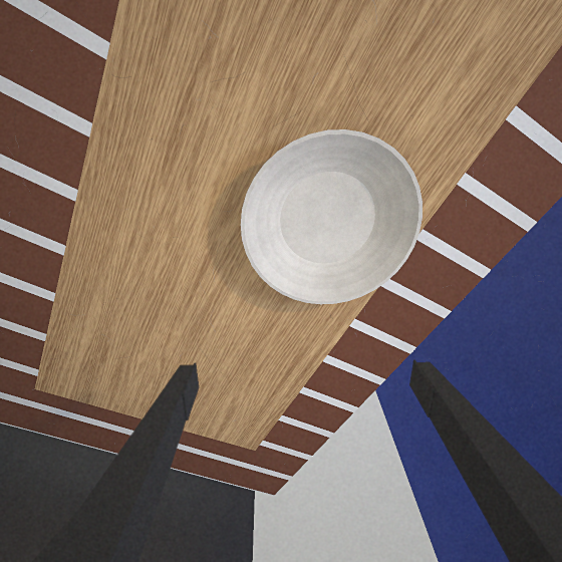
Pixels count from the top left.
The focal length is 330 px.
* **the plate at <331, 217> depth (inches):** 11.3
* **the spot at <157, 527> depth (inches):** 19.0
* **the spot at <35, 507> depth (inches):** 17.1
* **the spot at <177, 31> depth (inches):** 8.8
